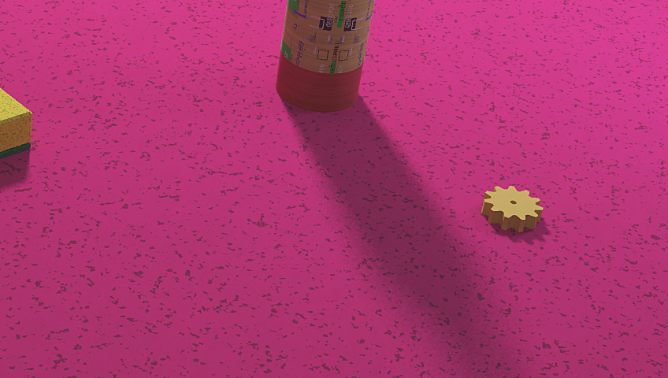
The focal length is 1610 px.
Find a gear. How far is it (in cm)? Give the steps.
Position in the image: (511, 209)
Opposite edges: (483, 201), (540, 216)
Size in the image = √((540 − 483)² + (216 − 201)²) = 59 px
Actual size ≈ 4.9 cm
Depth = focal length × actual size ÷ size in the image = 1610 × 4.9 ÷ 59 = 133.7 cm
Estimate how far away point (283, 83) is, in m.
1.450
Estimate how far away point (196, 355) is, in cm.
114.0
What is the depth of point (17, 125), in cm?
130.5
